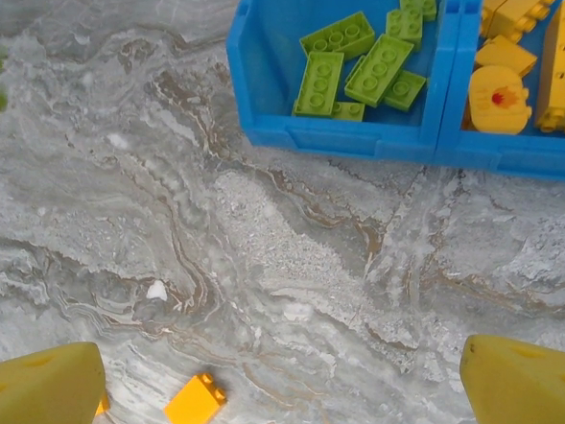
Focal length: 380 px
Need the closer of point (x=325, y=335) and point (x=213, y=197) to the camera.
point (x=325, y=335)
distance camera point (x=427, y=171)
12.5 inches
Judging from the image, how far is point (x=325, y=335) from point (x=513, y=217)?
6.8 inches
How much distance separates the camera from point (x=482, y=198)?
11.8 inches
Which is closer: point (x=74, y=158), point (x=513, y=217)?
point (x=513, y=217)
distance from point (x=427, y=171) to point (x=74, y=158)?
14.7 inches
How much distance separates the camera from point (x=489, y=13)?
12.3 inches
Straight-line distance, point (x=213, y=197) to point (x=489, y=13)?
11.3 inches
